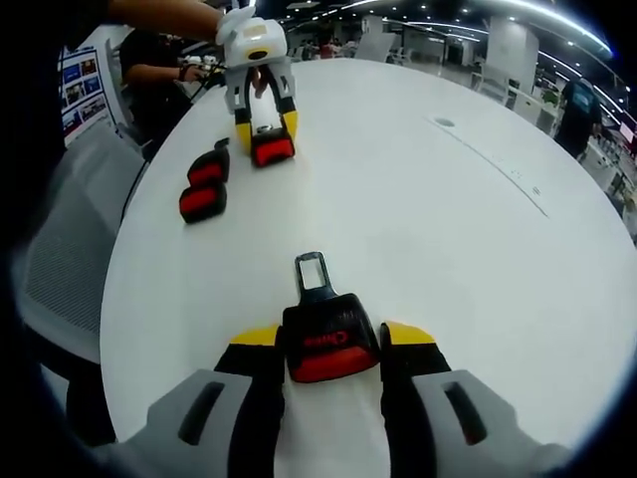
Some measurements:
Estimate the real-world distance between the surface at (219, 162) and the surface at (405, 252). (in m) No need to be exact.
Approx. 0.22 m.
Estimate the real-world distance between the surface at (451, 99) and the surface at (291, 275). (in m) No need to be exact.
Approx. 0.68 m.
Estimate the real-world distance between the surface at (459, 193) and the surface at (298, 132). (in m) No need to be exact.
Approx. 0.25 m.
What depth does the camera see the surface at (405, 252) at (m)? No need to be exact.
Approx. 0.16 m.
Between the surface at (291, 275) and the surface at (459, 193), which is further from where the shot was taken?
The surface at (459, 193).
Is the surface at (219, 162) less than 0.1 m out from the lens? Return a boolean.
False
please estimate depth for the surface at (267, 345)
(in m) No need to be exact.
Approx. 0.08 m.
